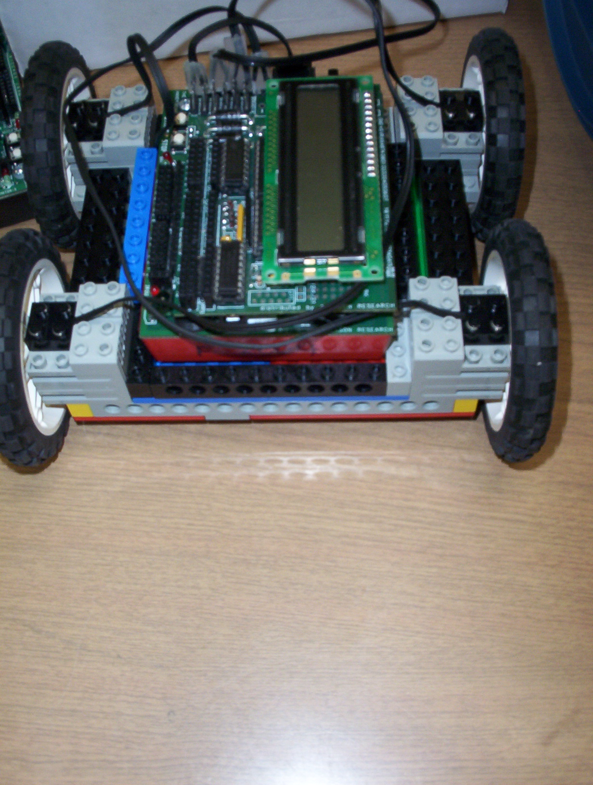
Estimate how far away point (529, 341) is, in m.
0.297
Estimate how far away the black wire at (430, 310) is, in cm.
28.9
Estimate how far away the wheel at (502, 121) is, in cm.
35.1
